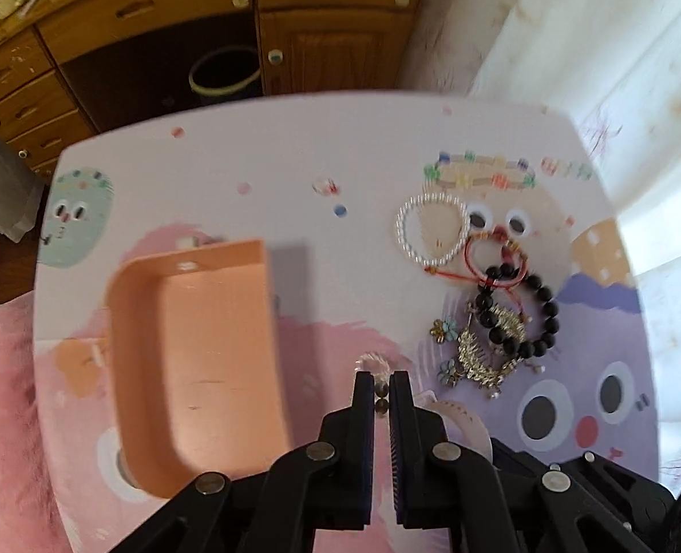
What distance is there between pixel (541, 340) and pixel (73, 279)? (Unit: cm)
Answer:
44.6
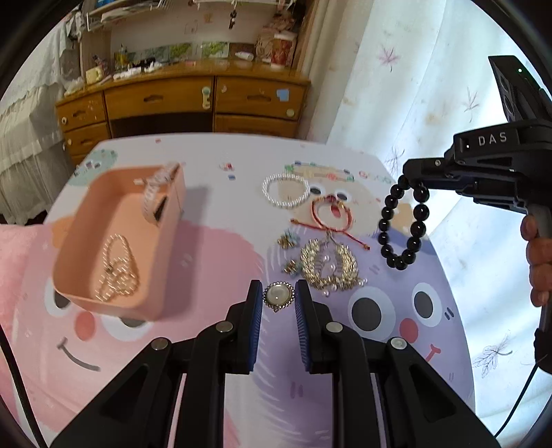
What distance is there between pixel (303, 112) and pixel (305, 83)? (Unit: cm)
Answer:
13.1
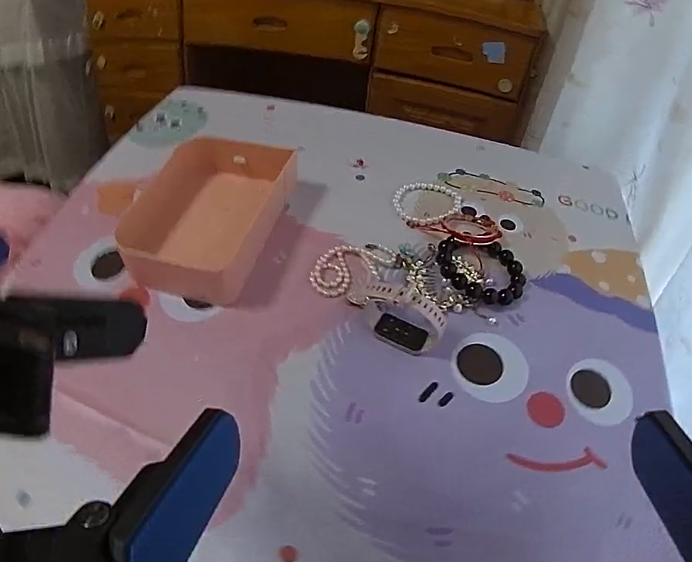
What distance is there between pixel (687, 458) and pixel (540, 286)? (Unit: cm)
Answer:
38.5
